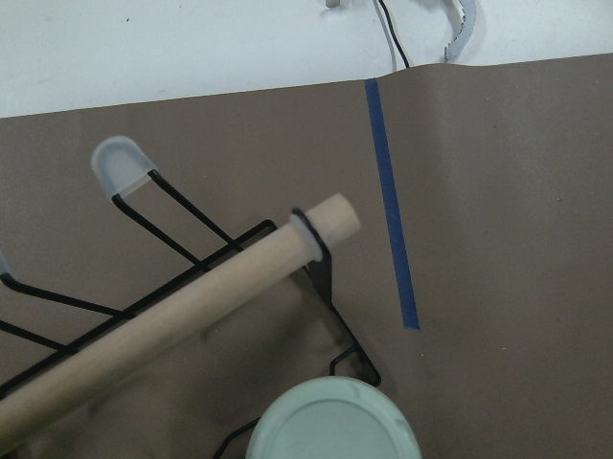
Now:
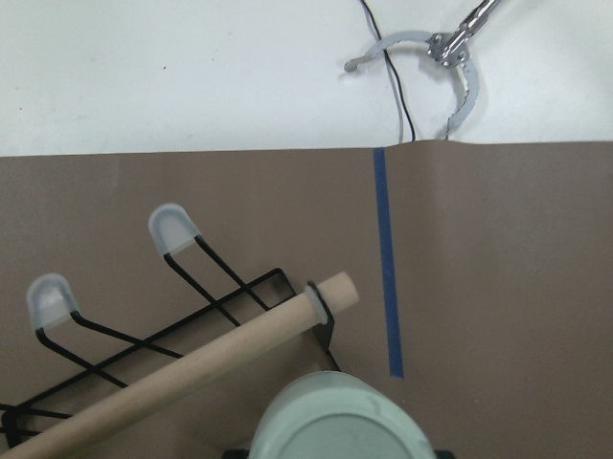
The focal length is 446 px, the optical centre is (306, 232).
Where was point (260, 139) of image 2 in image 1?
[239, 88]
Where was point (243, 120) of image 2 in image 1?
[219, 70]
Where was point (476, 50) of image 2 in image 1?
out of view
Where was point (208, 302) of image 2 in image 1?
[191, 263]
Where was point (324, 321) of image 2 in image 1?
[318, 258]
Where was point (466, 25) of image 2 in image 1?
out of view
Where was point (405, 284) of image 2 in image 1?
[412, 228]
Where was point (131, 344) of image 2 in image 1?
[107, 316]
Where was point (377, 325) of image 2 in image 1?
[384, 276]
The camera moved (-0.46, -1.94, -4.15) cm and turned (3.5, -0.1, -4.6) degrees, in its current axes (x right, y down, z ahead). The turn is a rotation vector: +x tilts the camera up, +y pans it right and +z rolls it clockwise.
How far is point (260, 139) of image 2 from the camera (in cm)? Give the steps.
Same point in image 1: (239, 88)
Lens distortion: small
Corrected for the turn = (239, 88) rotated by (-3.5, 0.1, 4.6) degrees = (251, 113)
Disparity in y = 113 - 139 = -26 px
Pixels from centre = 113 - 232 = -119 px
Depth = (focal length · move down - pixels from centre · move ahead) / disparity = (446 · (-1.94) - (-119) · (-4.15)) / (-26) = (-865.24 - 493.85) / (-26) = -1359.09 / (-26) = 52.3 cm
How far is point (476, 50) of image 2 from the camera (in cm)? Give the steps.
Same point in image 1: out of view, so can't triangulate
Estimated depth ≈ 56.8 cm
